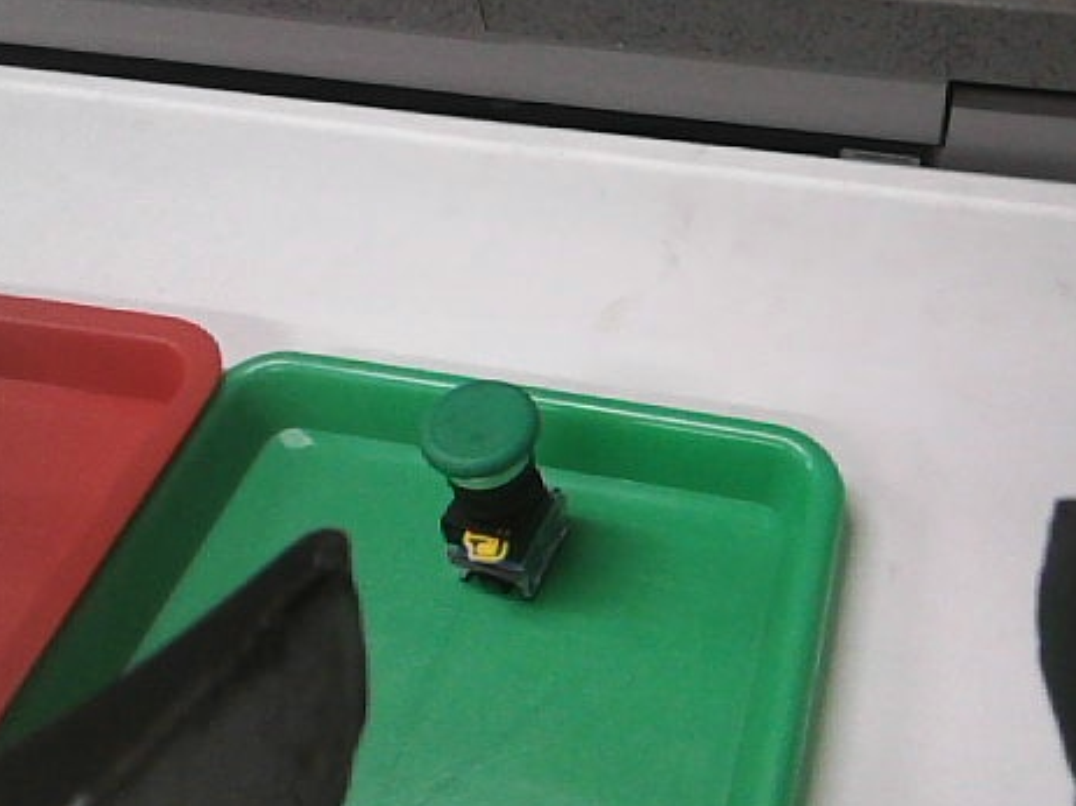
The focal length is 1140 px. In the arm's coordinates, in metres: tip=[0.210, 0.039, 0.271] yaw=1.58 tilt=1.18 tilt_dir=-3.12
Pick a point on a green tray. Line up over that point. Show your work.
Green tray: at (609, 723)
Going straight down, the gripper lands: below the picture
Gap right in the picture ≈ -0.042 m
Gap up in the picture ≈ 0.115 m
Picture right, in the arm's axes = (cos(yaw), sin(yaw)) = (cos(1.58), sin(1.58)) = (-0.009, 1.000)
Picture up, in the arm's axes = (-sin(yaw), cos(yaw)) = (-1.000, -0.009)
Move = gap right × picture right + gap up × picture up = -0.042 × (-0.009, 1.000) + 0.115 × (-1.000, -0.009) = (-0.115, -0.043) m
Goal = tip + move = (0.210, 0.039) + (-0.115, -0.043) = (0.095, -0.004) m
Distance to move = √((-0.115)² + (-0.043)²) = 0.123 m
Lined up before the move (within 0.02 m)? 0.123 ≥ 0.02, so no
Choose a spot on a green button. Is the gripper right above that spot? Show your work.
Green button: at (478, 436)
Going straight down, the gripper lands: below the picture
Gap right in the picture ≈ -0.078 m
Gap up in the picture ≈ 0.171 m
Picture right, in the arm's axes = (cos(yaw), sin(yaw)) = (cos(1.58), sin(1.58)) = (-0.009, 1.000)
Picture up, in the arm's axes = (-sin(yaw), cos(yaw)) = (-1.000, -0.009)
Move = gap right × picture right + gap up × picture up = -0.078 × (-0.009, 1.000) + 0.171 × (-1.000, -0.009) = (-0.170, -0.080) m
Goal = tip + move = (0.210, 0.039) + (-0.170, -0.080) = (0.040, -0.041) m
Distance to move = √((-0.170)² + (-0.080)²) = 0.188 m
Lined up (within 0.02 m)? 0.188 ≥ 0.02, so no
